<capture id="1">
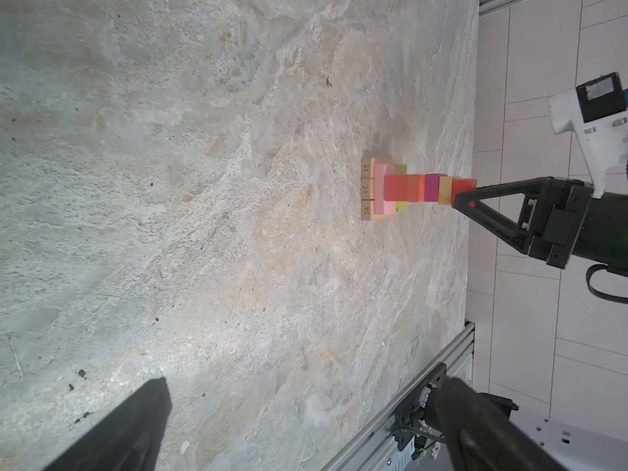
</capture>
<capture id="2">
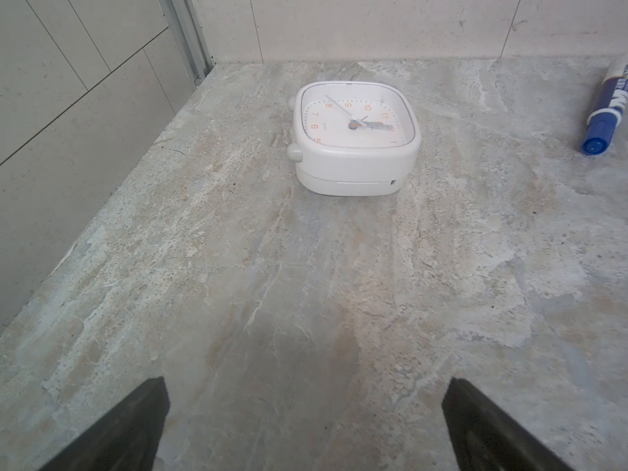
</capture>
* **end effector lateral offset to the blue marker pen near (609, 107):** right by 235 mm
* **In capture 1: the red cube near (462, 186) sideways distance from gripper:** right by 194 mm
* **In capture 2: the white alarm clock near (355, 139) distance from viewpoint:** 203 mm
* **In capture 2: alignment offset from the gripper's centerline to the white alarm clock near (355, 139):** right by 38 mm, then up by 45 mm
